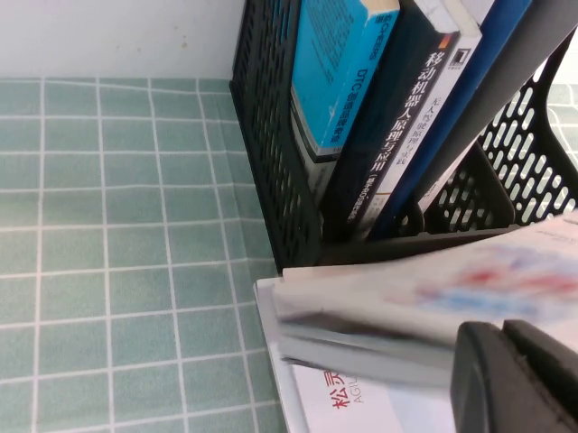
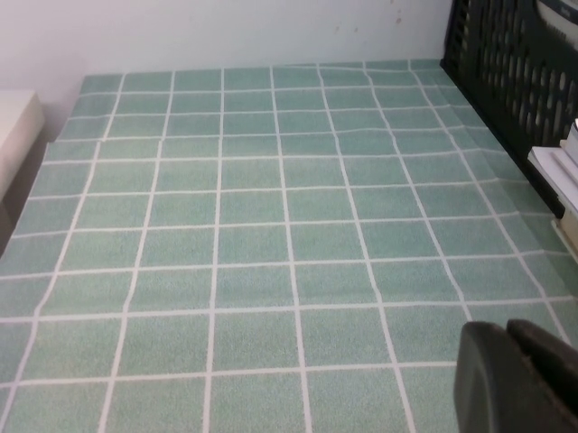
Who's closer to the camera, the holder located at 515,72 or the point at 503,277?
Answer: The point at 503,277
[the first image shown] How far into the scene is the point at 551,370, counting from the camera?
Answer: Roughly 94 millimetres
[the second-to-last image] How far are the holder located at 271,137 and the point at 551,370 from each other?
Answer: Roughly 417 millimetres
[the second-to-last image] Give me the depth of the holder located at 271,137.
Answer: Roughly 494 millimetres
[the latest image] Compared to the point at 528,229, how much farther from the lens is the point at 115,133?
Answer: Roughly 98 millimetres
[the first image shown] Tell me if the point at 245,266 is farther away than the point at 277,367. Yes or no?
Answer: Yes
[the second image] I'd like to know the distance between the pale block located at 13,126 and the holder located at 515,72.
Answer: Roughly 437 millimetres
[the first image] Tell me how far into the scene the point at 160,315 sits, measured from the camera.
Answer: Roughly 439 millimetres
